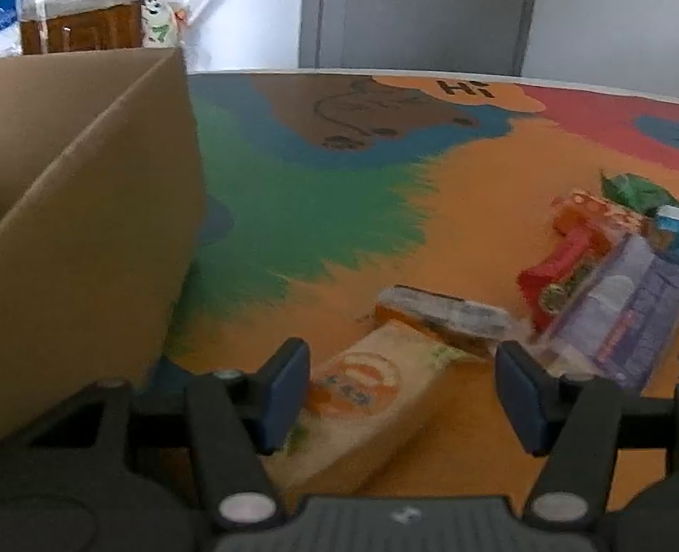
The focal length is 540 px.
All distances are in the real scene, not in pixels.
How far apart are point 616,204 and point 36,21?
0.43 m

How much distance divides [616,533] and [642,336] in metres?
0.16

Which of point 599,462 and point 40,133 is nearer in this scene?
point 599,462

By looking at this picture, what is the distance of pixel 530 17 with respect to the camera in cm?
178.3

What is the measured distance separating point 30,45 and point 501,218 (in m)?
0.37

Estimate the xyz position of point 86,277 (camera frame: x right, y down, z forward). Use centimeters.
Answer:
(-6.2, 0.2, 12.0)

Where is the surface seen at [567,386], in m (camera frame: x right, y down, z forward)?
(0.046, 0.023, 0.100)

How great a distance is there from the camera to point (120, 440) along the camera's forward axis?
78 mm

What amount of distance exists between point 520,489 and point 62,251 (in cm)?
15.4

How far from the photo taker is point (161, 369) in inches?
7.87

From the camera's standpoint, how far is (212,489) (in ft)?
0.22

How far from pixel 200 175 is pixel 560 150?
0.29 m

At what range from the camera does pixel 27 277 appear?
9.3 centimetres

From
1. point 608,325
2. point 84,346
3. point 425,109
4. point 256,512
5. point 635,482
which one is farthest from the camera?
point 425,109

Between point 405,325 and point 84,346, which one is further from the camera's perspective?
point 405,325

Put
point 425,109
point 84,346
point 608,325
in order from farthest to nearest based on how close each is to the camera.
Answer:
point 425,109 > point 608,325 > point 84,346

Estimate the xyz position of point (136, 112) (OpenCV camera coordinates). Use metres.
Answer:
(-0.064, -0.048, 0.150)

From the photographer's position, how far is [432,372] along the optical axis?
0.17 m

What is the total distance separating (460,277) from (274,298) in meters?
0.09

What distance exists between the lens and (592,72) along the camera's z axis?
1.44 meters

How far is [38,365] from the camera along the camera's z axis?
93mm

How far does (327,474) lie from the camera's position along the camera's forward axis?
14.4 centimetres

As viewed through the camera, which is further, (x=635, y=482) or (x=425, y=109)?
(x=425, y=109)
